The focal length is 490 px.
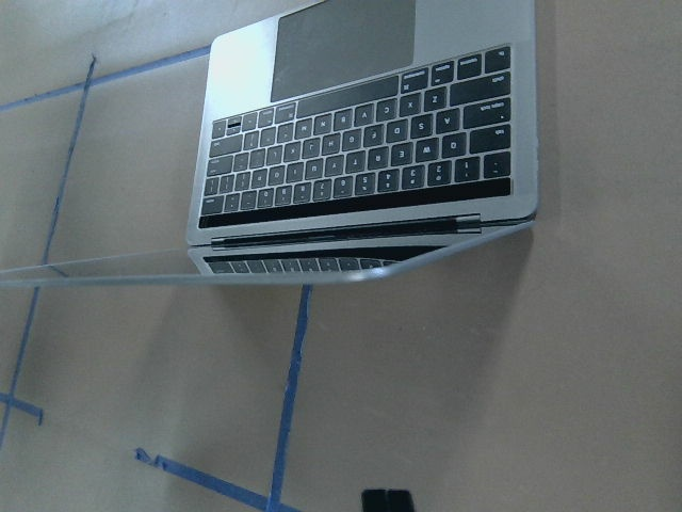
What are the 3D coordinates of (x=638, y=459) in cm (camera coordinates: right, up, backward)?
(14.9, -10.3, -24.7)

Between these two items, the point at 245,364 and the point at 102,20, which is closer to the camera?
the point at 245,364

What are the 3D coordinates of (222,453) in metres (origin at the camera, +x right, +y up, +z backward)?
(-0.095, -0.157, -0.389)

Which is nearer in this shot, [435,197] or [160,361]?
[435,197]

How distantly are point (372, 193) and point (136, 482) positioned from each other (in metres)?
0.326

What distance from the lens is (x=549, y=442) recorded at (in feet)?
0.885

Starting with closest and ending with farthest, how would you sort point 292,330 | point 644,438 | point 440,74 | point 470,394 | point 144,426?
point 644,438 → point 470,394 → point 440,74 → point 292,330 → point 144,426

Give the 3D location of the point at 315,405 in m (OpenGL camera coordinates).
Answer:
(-0.019, -0.108, -0.353)

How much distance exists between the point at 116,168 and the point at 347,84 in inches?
12.22

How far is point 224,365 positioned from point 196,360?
3.3 centimetres

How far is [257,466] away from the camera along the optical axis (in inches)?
14.50

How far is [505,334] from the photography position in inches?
11.58

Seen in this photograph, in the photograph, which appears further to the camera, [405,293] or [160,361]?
[160,361]

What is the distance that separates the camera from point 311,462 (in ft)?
1.132

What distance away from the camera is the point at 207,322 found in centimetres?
42.9

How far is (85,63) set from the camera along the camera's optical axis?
650 millimetres

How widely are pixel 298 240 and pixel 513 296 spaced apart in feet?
0.544

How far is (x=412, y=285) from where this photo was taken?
1.093 ft

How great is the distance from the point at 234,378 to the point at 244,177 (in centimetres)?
17.0

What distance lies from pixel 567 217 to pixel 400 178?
112mm

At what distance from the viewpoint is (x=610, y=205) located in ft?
0.917

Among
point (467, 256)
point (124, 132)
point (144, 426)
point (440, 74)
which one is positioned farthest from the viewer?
point (124, 132)

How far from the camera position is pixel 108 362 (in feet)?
1.608
